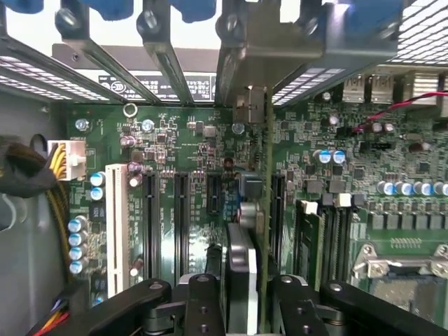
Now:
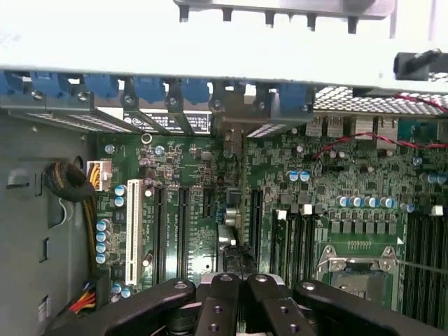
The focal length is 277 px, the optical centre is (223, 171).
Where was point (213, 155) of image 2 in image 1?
[219, 130]
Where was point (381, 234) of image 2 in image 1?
[435, 230]
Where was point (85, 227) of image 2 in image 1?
[56, 227]
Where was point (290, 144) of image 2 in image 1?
[319, 115]
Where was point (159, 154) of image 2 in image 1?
[147, 130]
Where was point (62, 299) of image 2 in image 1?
[21, 326]
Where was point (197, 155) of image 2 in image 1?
[197, 130]
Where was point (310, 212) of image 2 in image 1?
[348, 204]
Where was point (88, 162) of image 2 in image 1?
[50, 142]
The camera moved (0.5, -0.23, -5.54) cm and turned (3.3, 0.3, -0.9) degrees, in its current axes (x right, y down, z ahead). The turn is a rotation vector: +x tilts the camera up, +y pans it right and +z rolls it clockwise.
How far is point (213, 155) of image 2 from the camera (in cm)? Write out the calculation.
Match in image 1: (219, 130)
Lens distortion: small
With the camera's turn undone = (219, 130) rotated by (-3.3, -0.3, 0.9) degrees = (218, 146)
Shift in y = 146 - 155 = -9 px, too small to triangulate
Estimated depth ≈ 23.7 cm
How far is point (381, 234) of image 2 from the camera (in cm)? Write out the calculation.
Match in image 1: (435, 230)
Lens distortion: small
With the camera's turn undone = (435, 230) rotated by (-3.3, -0.3, 0.9) degrees = (435, 250)
Shift in x = 435 - 381 = 54 px
Pixels from centre = 435 - 223 = 212 px
Depth = (focal length × move right - pixels from centre × move ahead) / shift = (277 × 0.5 - 212 × (-5.54)) / 54 = (138.5 - (-1174.48)) / 54 = 1312.98 / 54 = 24.3 cm
